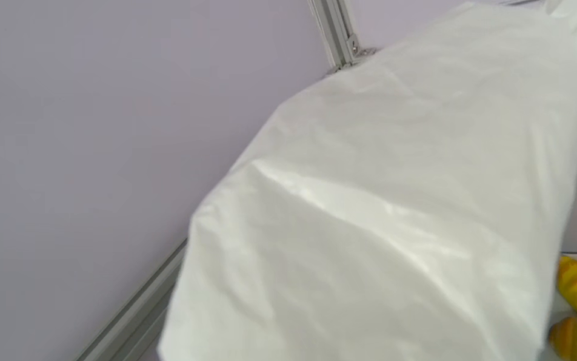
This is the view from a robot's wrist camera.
Q1. From the camera's point of view, how much farther is the surface at (x=174, y=37) than the surface at (x=1, y=282)? Give it in centimetres.
A1. around 11.1 centimeters

Q2. Which is further into the scene, the surface at (x=129, y=23) or the surface at (x=48, y=5)?
A2. the surface at (x=129, y=23)

Q3. I want to know how far the surface at (x=129, y=23) is from the surface at (x=97, y=249). Give it in centimetres.
A3. around 17.4 centimeters

Q4. Next: the surface at (x=97, y=249) or the surface at (x=2, y=184), which is closer to the camera?
A4. the surface at (x=2, y=184)

Q5. Need depth of the surface at (x=79, y=47) from the camera. Give it in centimetres.
A5. around 33.4 centimeters

